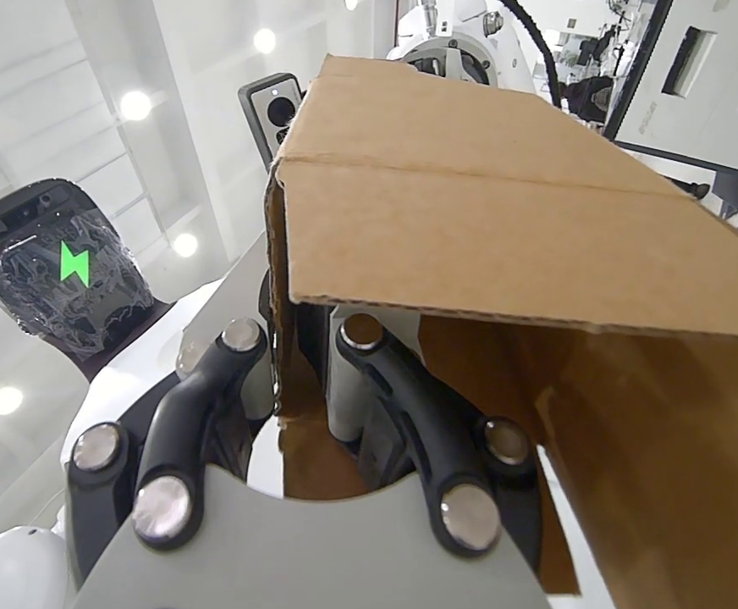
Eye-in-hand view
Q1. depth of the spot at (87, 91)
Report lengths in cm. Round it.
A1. Roughly 286 centimetres

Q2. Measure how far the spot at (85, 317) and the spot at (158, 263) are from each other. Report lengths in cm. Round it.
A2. Roughly 436 centimetres

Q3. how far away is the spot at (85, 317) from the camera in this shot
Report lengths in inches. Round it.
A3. Roughly 17 inches

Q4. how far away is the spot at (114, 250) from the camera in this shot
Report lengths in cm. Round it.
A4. Roughly 44 centimetres

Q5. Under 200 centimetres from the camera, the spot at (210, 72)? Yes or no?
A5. No

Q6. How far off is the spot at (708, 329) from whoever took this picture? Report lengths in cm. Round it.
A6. Roughly 8 centimetres

